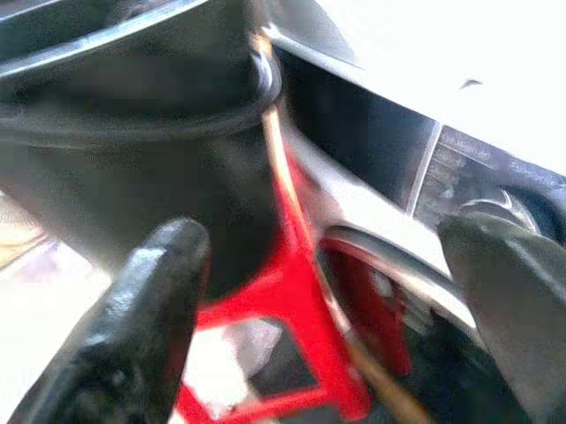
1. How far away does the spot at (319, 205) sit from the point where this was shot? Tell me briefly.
16.8 inches from the camera.
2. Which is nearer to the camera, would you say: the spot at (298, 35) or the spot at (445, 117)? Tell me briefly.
It looks like the spot at (445, 117) is nearer.
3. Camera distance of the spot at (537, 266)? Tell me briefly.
Around 2.7 inches.
